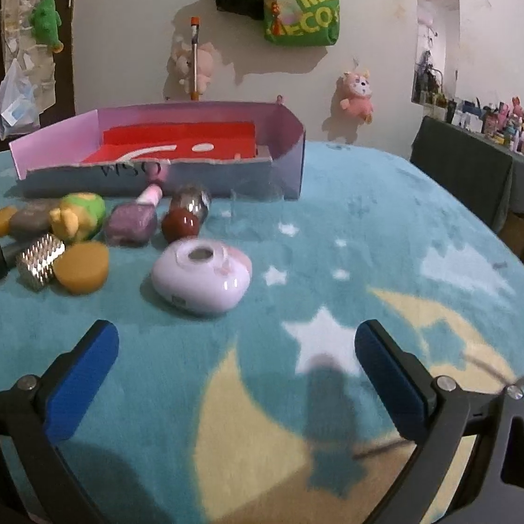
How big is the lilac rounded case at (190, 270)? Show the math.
Actual size ≈ 4.9 cm
Edge pixels: (159, 256), (243, 295)
Size in pixels = sqrt((243 - 159)^2 + (295 - 256)^2) = 93 px
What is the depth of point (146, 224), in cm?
19.2
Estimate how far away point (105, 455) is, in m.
0.077
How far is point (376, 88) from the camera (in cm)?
113.0
